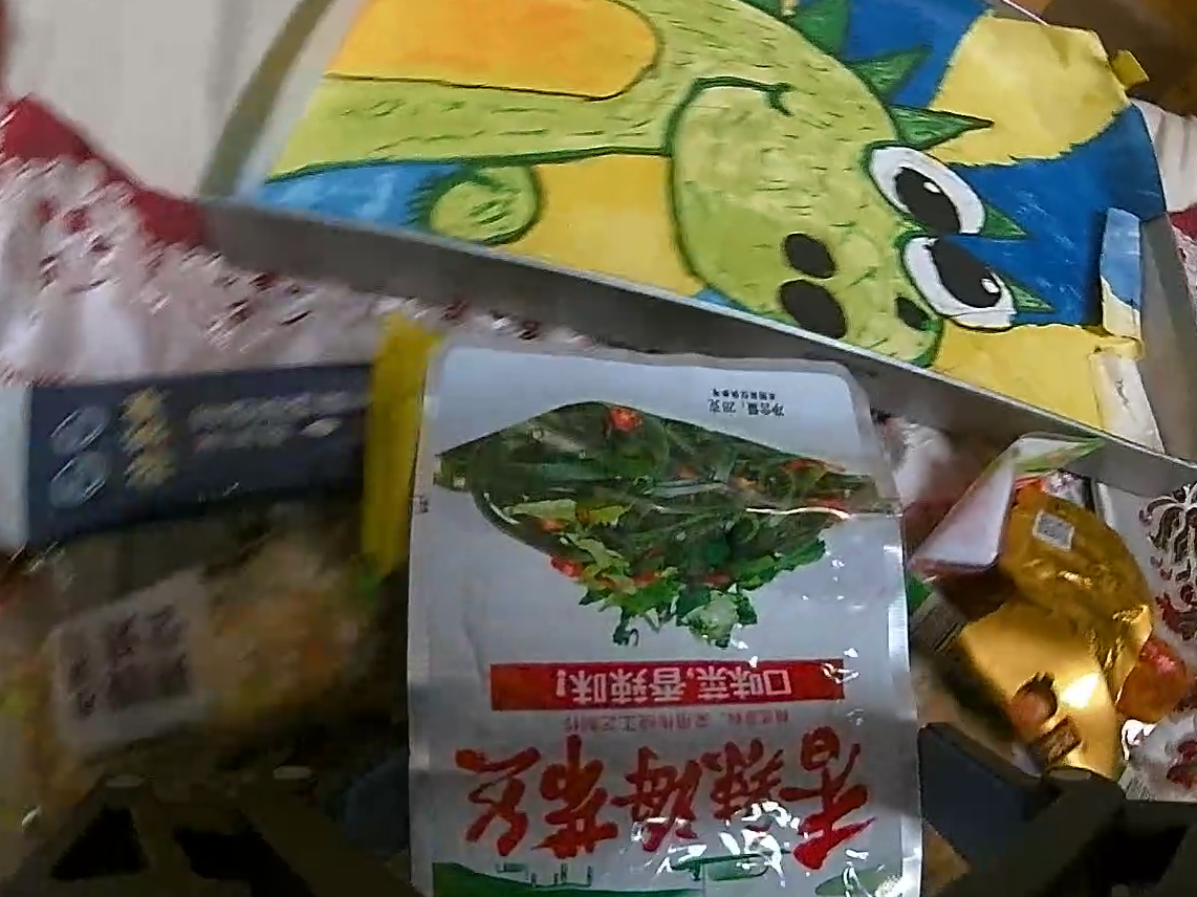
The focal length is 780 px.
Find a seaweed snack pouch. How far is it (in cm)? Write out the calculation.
Position in the image: (661, 646)
Edges: (408, 643), (906, 640)
Size in the image = sqrt((906 - 408)^2 + (643 - 640)^2) = 498 px
True size ≈ 9.1 cm
Depth = focal length * true size / size in the image = 780 * 9.1 / 498 = 14.3 cm
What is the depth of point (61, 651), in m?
0.11
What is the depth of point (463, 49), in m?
0.23
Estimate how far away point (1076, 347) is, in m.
0.28
